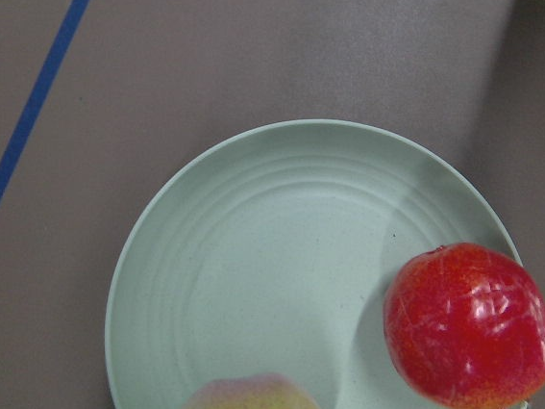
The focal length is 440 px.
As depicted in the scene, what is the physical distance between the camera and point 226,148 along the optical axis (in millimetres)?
249

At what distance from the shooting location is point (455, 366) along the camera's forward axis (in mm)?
196

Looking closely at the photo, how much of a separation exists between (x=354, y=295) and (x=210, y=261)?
0.281 feet

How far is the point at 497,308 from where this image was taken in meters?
0.195

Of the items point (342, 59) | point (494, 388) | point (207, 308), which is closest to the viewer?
point (494, 388)

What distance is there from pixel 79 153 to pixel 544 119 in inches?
11.40

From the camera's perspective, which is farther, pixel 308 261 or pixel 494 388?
pixel 308 261

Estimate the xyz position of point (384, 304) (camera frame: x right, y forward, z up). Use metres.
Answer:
(0.057, 0.226, -0.051)

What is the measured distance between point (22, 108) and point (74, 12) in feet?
0.225

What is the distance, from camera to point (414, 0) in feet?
0.918

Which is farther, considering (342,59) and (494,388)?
(342,59)

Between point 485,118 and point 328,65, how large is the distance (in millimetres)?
104

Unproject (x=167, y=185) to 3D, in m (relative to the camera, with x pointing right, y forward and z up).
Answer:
(-0.057, 0.242, 0.011)

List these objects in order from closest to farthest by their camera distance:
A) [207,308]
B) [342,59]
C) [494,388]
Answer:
[494,388] → [207,308] → [342,59]

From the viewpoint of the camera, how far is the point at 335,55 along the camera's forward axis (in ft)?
0.909

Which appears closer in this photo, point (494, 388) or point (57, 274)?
point (494, 388)

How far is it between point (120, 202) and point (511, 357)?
0.727ft

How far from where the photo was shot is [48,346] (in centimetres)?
26.5

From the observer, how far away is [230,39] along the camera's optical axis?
27.8 cm

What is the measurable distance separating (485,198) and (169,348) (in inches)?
8.18

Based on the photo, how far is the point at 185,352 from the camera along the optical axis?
25.4cm

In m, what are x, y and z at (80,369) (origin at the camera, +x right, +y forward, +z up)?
(-0.114, 0.264, -0.097)

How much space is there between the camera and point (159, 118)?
0.899ft
